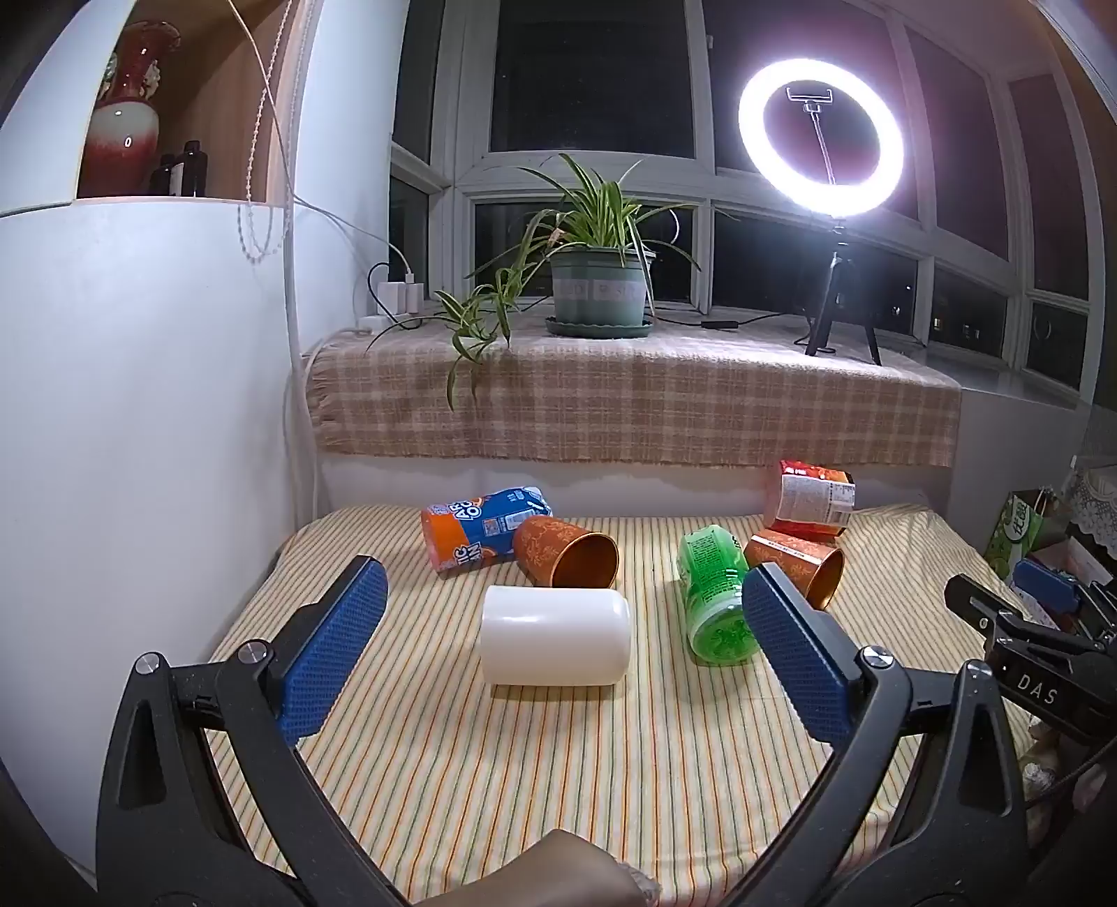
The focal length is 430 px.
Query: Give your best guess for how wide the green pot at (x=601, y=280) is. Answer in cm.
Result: ~12.5 cm
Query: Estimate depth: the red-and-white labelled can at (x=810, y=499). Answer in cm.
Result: ~40.5 cm
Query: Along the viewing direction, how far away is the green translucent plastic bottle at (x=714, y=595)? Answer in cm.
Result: ~28.0 cm
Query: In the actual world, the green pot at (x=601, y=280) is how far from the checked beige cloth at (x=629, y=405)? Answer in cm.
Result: ~16.9 cm
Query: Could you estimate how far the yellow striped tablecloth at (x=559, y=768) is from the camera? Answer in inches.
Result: ~8.2 in
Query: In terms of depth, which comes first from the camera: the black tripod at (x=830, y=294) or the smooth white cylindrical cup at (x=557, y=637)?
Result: The smooth white cylindrical cup
